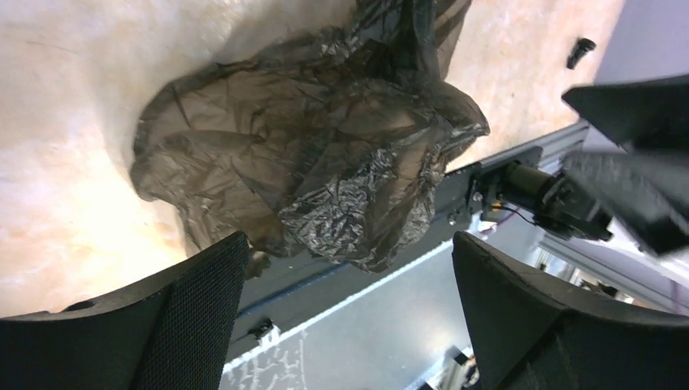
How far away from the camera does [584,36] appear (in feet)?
1.731

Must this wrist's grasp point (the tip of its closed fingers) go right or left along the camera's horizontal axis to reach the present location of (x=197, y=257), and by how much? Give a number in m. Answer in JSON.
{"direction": "left", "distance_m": 0.049}

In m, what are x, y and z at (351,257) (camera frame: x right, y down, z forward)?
(0.001, 0.031, 0.173)

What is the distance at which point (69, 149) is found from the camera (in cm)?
18.9

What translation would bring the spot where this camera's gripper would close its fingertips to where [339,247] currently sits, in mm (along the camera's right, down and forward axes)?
(-5, 6, 19)

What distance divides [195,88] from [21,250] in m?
0.133

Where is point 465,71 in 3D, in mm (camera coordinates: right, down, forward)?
(125, -134, 381)

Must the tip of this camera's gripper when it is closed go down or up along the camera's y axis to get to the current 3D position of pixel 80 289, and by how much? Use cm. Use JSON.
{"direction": "down", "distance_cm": 4.2}

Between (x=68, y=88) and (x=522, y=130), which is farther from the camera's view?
(x=522, y=130)

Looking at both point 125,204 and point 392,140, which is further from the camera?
point 125,204

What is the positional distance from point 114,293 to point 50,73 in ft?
0.494

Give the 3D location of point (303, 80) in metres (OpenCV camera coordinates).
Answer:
(-0.027, -0.065, 0.200)

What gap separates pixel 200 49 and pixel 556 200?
17.71 inches

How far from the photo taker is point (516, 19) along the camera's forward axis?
1.305 feet

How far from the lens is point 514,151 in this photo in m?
0.536

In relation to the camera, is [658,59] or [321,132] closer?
[321,132]

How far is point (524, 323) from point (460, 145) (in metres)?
0.112

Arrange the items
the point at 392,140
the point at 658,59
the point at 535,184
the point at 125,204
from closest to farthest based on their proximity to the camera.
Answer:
the point at 392,140 < the point at 125,204 < the point at 535,184 < the point at 658,59

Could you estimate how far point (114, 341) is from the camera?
0.214 ft

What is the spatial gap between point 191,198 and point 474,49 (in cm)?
32.7

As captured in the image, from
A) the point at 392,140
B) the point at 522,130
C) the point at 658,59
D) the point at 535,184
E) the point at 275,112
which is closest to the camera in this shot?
the point at 392,140

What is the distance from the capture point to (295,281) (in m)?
0.349

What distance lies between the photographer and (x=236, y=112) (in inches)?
7.55

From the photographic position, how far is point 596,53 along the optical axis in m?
0.583

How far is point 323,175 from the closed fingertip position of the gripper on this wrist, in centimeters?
3.1

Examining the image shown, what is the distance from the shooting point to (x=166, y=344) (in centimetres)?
8.3

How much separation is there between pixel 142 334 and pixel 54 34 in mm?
171
